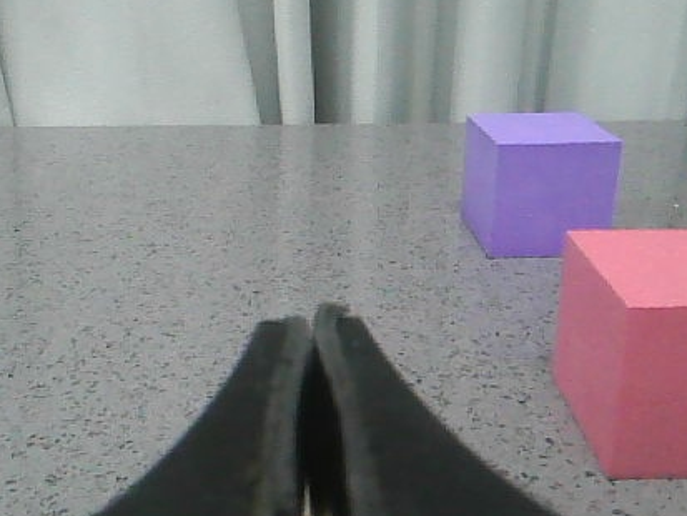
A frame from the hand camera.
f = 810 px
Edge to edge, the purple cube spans 0.078 meters.
